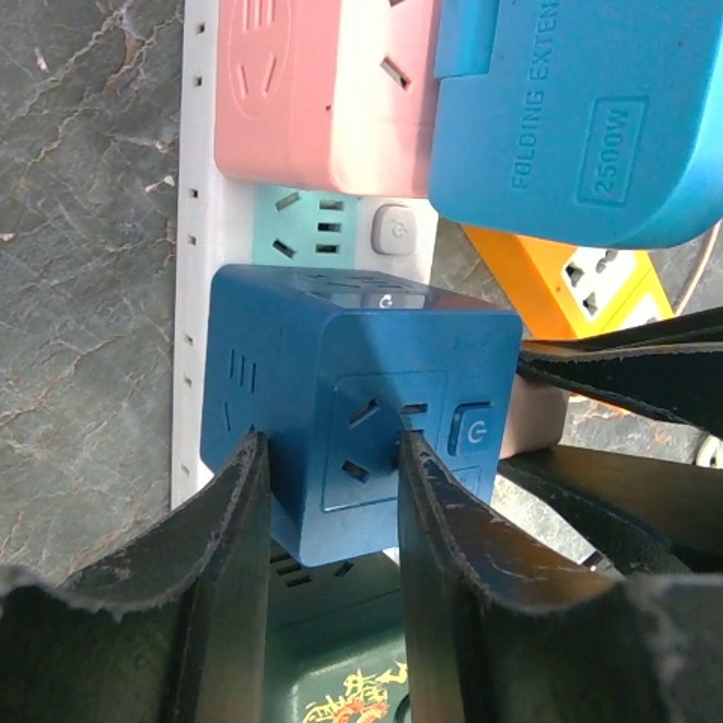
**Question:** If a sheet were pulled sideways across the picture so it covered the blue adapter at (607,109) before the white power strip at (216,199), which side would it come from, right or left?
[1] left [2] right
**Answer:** [2]

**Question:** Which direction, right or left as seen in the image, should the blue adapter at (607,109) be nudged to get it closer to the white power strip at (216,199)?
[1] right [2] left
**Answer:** [2]

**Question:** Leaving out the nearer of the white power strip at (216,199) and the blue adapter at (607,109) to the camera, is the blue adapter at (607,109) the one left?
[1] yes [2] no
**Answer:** [2]

